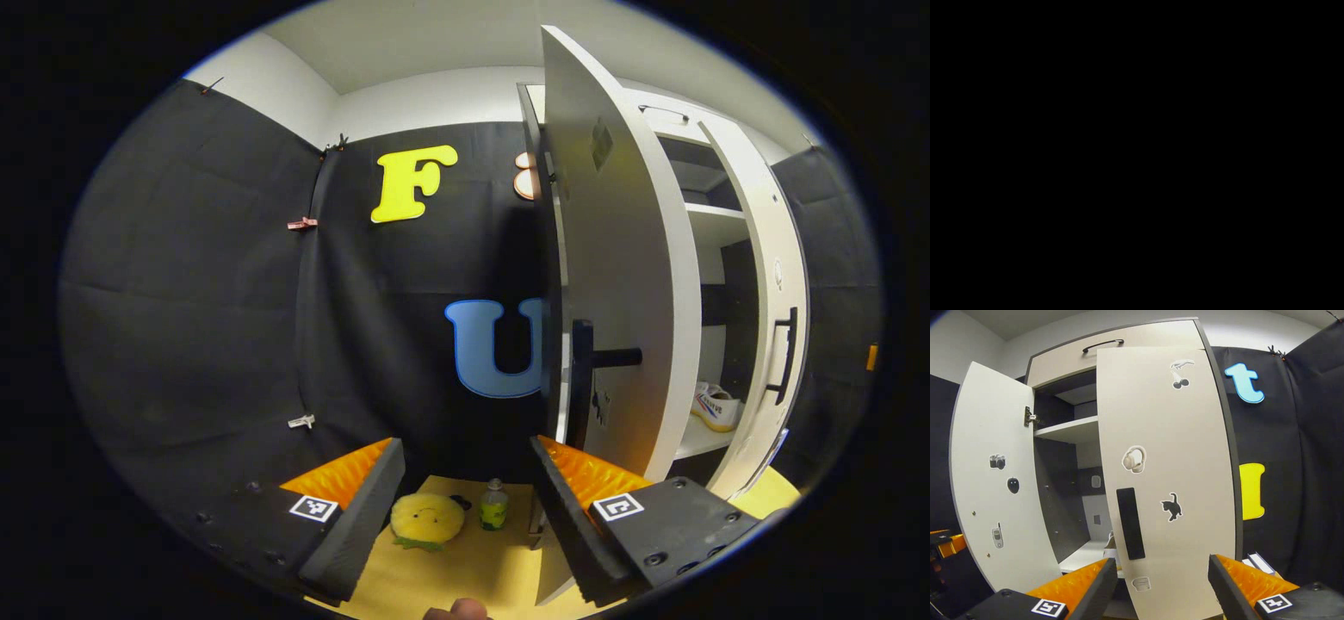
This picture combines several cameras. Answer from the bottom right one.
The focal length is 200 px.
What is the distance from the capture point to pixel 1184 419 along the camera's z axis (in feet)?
1.25

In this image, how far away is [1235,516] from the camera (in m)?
0.37

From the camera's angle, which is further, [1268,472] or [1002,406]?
[1268,472]

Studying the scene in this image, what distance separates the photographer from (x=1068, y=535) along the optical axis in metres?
0.60

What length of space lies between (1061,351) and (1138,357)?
289 millimetres

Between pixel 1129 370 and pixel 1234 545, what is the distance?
0.49m

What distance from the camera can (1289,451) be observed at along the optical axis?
0.82m

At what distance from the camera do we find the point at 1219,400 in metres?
0.38

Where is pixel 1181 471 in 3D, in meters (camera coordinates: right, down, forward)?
(0.087, 0.015, 0.376)

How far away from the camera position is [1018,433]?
43.6 centimetres

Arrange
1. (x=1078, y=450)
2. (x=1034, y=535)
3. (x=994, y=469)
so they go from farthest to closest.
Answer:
(x=1078, y=450) > (x=1034, y=535) > (x=994, y=469)

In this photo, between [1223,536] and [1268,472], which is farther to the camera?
[1268,472]

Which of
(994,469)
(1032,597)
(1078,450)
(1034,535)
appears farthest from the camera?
(1078,450)

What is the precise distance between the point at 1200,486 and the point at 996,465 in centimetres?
44.4

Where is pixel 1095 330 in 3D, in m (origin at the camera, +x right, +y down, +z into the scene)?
(-0.318, -1.048, 1.022)

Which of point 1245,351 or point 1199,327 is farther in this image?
point 1245,351

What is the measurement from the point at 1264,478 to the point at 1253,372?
0.69 metres

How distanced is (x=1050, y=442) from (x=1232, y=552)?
2.077ft

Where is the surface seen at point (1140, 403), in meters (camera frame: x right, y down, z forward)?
(0.005, -0.140, 0.373)

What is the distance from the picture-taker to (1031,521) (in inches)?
17.09

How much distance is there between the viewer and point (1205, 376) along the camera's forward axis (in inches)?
15.23

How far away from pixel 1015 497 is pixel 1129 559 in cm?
30.8

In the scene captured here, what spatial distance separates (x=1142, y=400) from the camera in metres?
0.37
